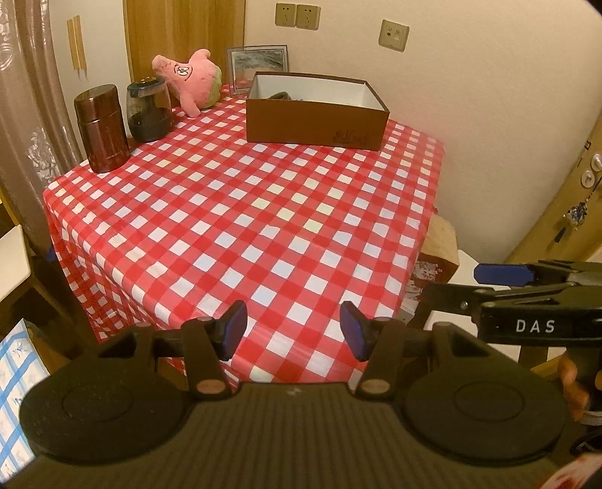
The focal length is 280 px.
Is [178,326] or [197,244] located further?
[197,244]

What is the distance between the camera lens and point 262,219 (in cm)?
48.7

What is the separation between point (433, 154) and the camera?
71.4cm

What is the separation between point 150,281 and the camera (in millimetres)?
378

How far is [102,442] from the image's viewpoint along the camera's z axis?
0.035m

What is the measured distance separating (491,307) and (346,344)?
0.255 m

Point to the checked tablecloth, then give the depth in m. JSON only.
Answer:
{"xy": [241, 211], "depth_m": 0.499}

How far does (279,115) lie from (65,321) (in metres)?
1.283

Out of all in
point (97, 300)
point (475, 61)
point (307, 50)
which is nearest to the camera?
point (475, 61)

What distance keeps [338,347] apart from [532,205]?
2.952ft

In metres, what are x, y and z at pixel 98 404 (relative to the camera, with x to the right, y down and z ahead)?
(-0.045, 0.038, 0.044)

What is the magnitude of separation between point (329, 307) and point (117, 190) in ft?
1.599

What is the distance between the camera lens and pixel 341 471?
3.6 cm

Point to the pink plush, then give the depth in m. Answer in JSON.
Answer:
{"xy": [188, 77], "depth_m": 0.667}

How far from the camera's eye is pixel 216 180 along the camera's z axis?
0.554 meters

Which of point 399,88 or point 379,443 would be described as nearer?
point 379,443

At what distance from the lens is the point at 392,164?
64.9 centimetres

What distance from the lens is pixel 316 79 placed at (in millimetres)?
750

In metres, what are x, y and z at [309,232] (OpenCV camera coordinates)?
(0.027, -0.010, 0.477)
